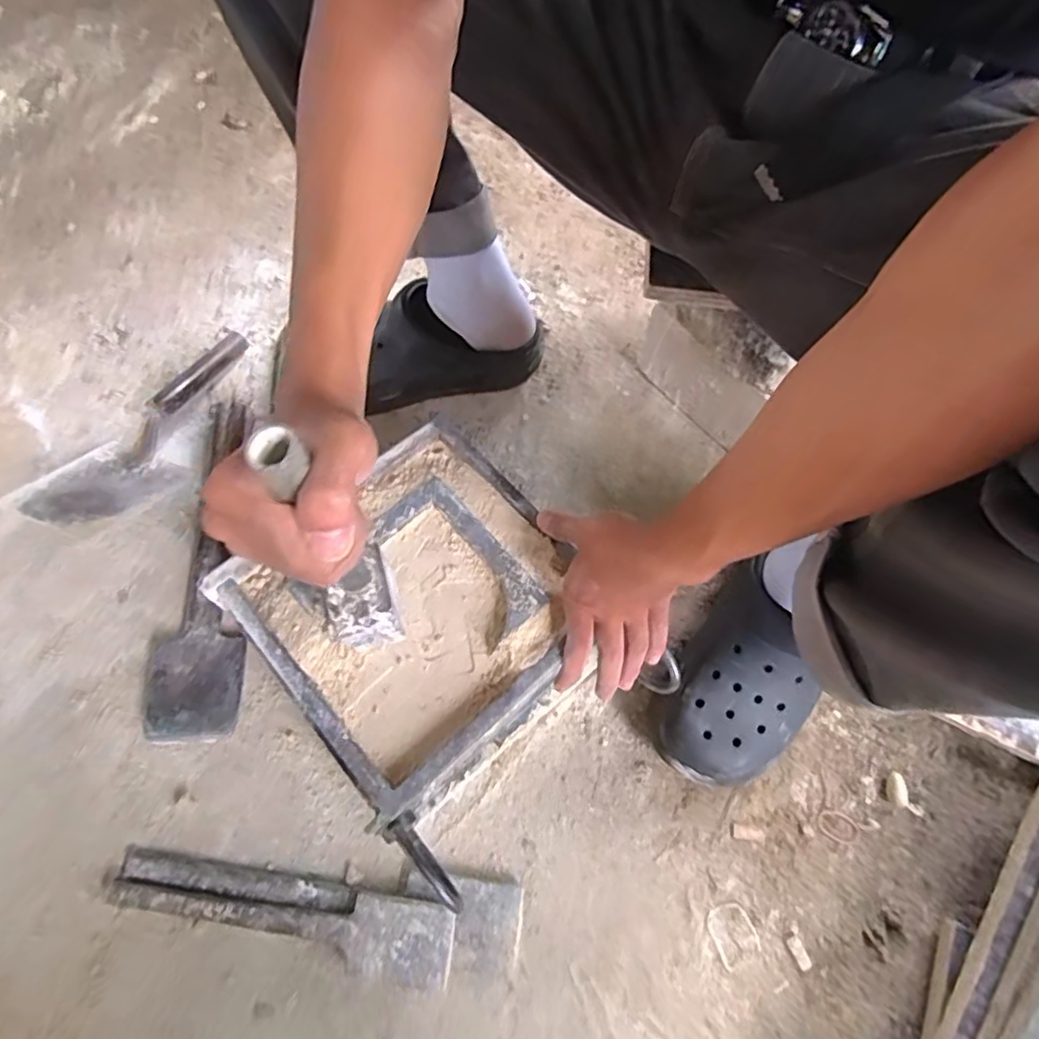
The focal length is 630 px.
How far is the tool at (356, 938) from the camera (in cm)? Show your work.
Edge pixels: (108, 892), (452, 949)
Physical span parallel to the image plane ≈ 27.5 cm
Apparent span = √((452 - 108)² + (949 - 892)²) = 349 px
Depth = focal length × physical span / apparent span = 630 × 27.5 / 349 = 49.6 cm
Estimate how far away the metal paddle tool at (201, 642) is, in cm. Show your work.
Edge pixels: (234, 402), (186, 740)
Physical span parallel to the image plane ≈ 33.3 cm
Apparent span = √((234 - 186)² + (740 - 402)²) = 341 px
Depth = focal length × physical span / apparent span = 630 × 33.3 / 341 = 61.5 cm
